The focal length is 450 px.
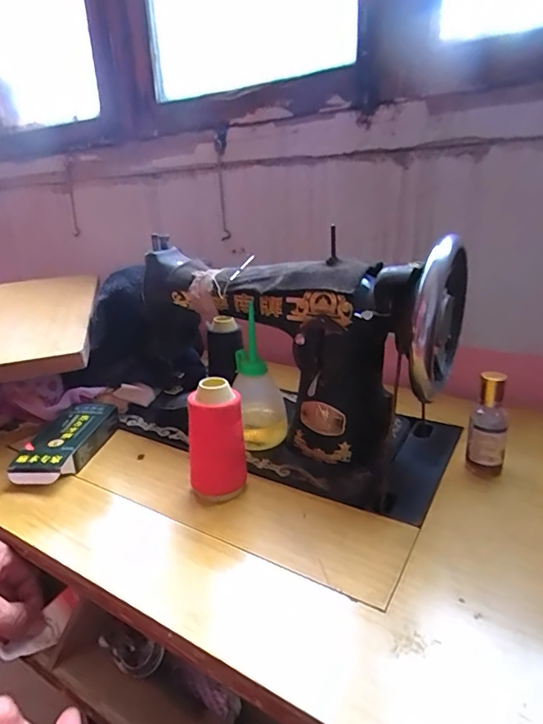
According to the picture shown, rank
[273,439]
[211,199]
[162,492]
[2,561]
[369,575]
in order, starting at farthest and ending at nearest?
[211,199] > [273,439] > [162,492] > [2,561] > [369,575]

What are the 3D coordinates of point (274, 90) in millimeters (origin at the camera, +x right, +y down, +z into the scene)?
(3, -351, 584)

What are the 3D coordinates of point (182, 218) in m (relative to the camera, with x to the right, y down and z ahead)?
(-0.143, -0.231, 0.729)

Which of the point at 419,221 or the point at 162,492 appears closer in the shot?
the point at 162,492

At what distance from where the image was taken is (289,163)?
610 mm

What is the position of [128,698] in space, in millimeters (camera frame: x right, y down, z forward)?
(-99, 234, 316)

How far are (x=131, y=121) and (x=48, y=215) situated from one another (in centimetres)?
29.2

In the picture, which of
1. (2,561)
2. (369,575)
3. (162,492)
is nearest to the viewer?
(369,575)

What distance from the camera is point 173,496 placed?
0.413 m

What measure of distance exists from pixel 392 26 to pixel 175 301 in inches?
13.39

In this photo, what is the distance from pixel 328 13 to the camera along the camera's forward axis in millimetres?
548

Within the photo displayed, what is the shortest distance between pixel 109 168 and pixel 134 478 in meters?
0.570

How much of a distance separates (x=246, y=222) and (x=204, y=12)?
0.454 metres

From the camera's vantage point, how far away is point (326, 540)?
353 millimetres

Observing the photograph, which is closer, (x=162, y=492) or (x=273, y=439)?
(x=162, y=492)

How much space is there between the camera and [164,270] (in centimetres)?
50.0

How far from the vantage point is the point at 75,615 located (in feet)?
1.210

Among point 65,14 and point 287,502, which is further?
point 65,14

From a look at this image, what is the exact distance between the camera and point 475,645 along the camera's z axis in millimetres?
266

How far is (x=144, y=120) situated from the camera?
2.286 feet

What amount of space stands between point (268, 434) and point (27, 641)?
291 millimetres

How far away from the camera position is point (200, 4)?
81.2 cm

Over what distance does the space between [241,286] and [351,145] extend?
261 millimetres
